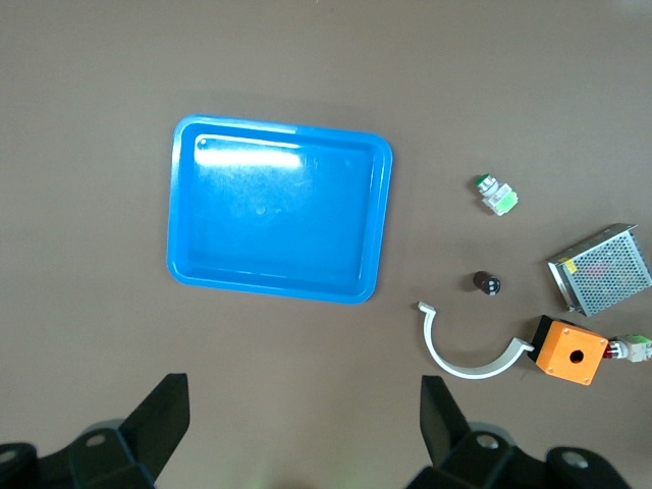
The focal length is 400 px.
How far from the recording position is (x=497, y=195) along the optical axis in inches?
23.27

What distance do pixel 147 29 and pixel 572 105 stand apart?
659 mm

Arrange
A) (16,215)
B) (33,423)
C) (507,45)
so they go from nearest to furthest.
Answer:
(507,45) < (16,215) < (33,423)

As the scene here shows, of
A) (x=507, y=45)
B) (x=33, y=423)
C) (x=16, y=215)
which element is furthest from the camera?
(x=33, y=423)

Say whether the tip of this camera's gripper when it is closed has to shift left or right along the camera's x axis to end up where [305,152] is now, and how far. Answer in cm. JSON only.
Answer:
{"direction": "left", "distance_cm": 2.7}

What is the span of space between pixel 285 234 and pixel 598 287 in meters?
0.49

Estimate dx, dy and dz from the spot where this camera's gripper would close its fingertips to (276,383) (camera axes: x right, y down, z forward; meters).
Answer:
(-0.081, 0.170, 0.517)

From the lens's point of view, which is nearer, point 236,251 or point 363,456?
point 236,251

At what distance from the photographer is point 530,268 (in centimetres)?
64.0

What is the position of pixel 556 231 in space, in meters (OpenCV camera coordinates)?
(0.365, -0.027, 0.630)

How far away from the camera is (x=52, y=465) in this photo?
102 millimetres

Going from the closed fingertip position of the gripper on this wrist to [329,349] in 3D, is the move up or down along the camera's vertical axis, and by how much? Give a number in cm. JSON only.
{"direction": "down", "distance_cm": 10.9}

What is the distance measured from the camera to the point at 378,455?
27.48 inches

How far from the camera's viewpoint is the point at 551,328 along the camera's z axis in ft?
2.02

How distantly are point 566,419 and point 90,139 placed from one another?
92.3 centimetres

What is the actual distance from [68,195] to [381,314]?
1.799 ft

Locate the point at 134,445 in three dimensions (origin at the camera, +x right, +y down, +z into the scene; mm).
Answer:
(-56, 57, 113)

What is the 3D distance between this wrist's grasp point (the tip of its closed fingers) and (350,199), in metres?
0.49

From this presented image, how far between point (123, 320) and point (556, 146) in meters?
0.76

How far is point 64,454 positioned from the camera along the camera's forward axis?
0.10 metres

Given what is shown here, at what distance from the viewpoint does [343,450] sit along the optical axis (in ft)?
2.29

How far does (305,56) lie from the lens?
597 mm

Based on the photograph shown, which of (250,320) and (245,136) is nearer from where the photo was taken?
(245,136)

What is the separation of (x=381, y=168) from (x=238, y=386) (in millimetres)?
439

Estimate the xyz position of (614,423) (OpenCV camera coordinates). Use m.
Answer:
(0.494, 0.302, 0.677)

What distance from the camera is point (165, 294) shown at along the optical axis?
2.168 ft
